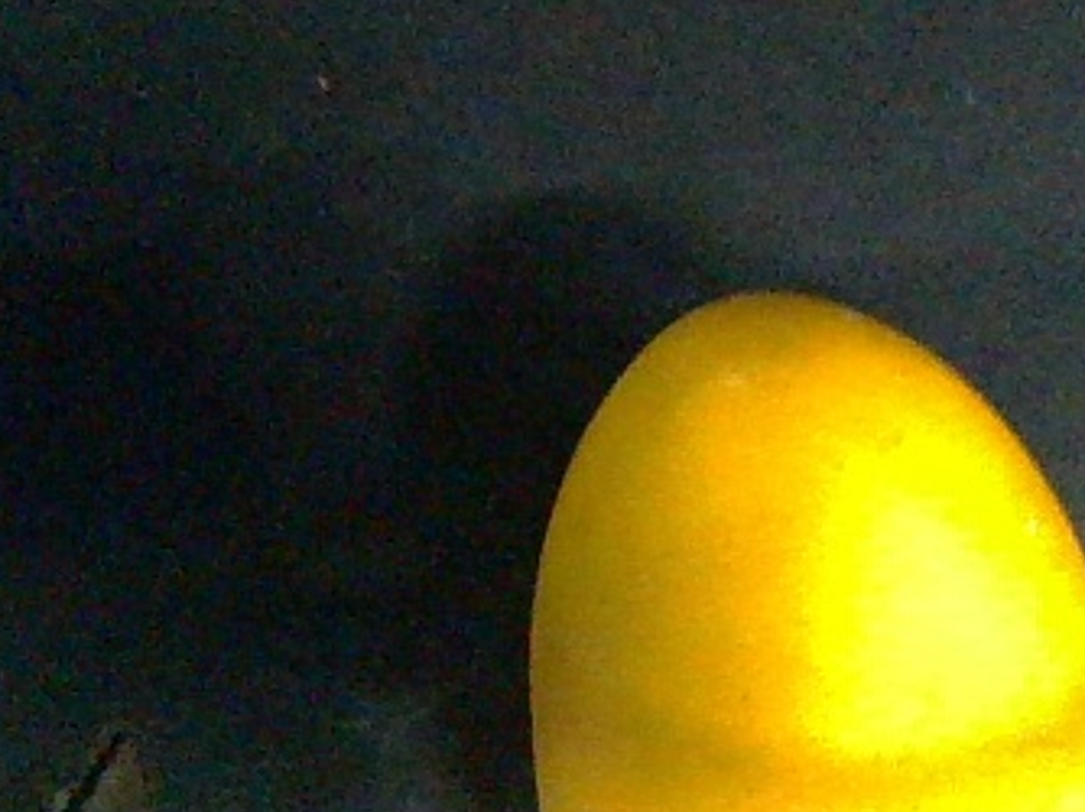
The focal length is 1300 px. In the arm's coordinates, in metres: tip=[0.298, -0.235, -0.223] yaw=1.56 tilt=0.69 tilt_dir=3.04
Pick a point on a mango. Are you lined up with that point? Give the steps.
Mango: pixel (875, 794)
Spot straight below the gripper: (646, 738)
Error right in the picture: about 0.016 m
Error up in the picture: about -0.004 m
Picture right, in the arm's axes = (cos(yaw), sin(yaw)) = (cos(1.56), sin(1.56)) = (0.011, 1.000)
Picture up, in the arm's axes = (-sin(yaw), cos(yaw)) = (-1.000, 0.011)
Move = error right * picture right + error up * picture up = 0.016 * (0.011, 1.000) + (-0.004) * (-1.000, 0.011) = (0.004, 0.016) m
Goal = tip + move = (0.298, -0.235) + (0.004, 0.016) = (0.302, -0.219) m
Length of the move = sqrt(0.004^2 + 0.016^2) = 0.016 m
Lined up (within 0.02 m)? 0.016 < 0.02, so yes
